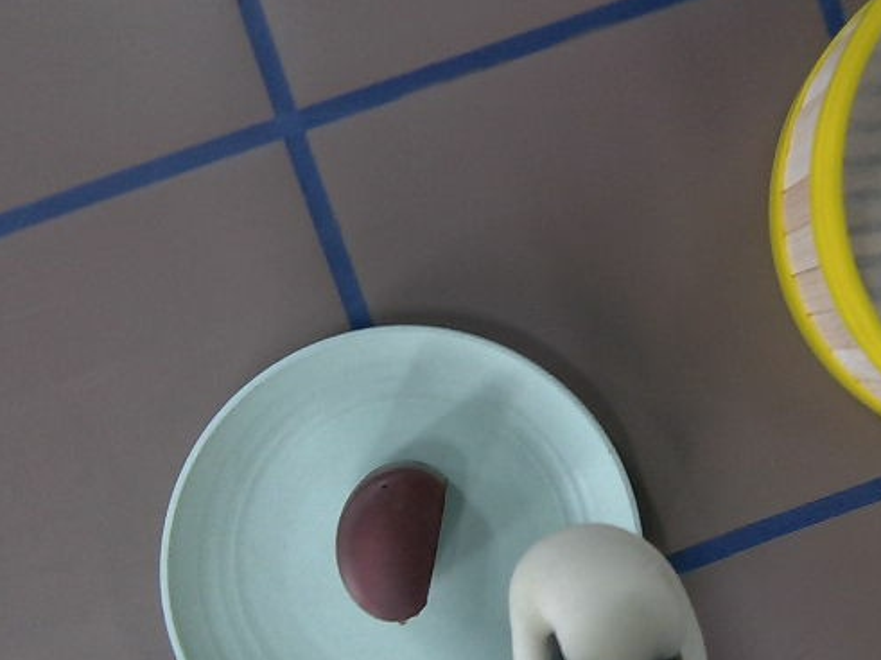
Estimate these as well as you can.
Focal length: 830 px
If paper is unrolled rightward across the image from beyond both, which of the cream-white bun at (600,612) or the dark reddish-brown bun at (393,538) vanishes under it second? the cream-white bun
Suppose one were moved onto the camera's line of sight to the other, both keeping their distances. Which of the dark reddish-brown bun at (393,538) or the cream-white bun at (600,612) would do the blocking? the cream-white bun
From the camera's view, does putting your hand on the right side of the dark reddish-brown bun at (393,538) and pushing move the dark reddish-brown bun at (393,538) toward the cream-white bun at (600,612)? no
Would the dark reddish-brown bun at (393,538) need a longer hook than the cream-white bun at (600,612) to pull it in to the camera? yes
